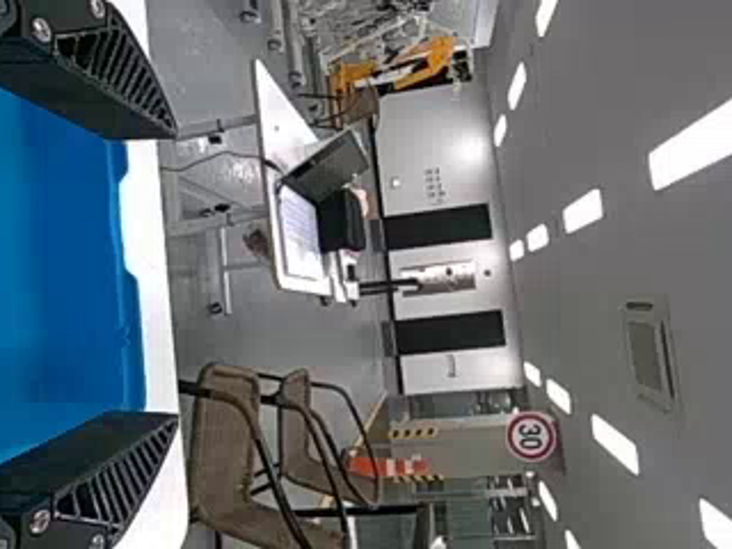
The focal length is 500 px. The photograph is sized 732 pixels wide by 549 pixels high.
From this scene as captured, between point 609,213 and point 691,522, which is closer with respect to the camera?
point 691,522

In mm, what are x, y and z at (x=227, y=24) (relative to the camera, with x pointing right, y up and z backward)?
(-881, 1598, -3125)

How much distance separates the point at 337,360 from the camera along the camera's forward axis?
5470 mm

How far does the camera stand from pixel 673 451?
386.6cm

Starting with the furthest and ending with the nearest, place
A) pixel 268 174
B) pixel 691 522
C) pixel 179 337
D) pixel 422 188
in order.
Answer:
pixel 422 188
pixel 691 522
pixel 179 337
pixel 268 174

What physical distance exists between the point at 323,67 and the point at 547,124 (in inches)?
111.96

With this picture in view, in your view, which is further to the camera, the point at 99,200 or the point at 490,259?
the point at 490,259

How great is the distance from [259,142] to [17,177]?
2.886 ft

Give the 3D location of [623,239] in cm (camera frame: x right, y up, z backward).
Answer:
(226.2, 31.3, -438.3)

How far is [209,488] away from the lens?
1347mm

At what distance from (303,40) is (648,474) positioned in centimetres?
517.4

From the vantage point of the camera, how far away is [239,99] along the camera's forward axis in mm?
3197

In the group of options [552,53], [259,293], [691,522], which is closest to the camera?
[259,293]

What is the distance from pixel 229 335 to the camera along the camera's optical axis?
2730mm

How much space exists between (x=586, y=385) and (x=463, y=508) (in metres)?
5.48

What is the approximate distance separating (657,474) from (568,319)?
8.117ft

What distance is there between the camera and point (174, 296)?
2.10 metres

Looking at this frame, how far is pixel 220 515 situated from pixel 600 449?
5.50 metres

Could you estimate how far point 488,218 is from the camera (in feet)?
29.31

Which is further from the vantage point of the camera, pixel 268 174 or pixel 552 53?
pixel 552 53

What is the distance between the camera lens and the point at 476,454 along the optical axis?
7.79 m

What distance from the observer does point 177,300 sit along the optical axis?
213.1 cm

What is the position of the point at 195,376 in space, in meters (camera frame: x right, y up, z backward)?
(-0.780, -0.466, -2.261)
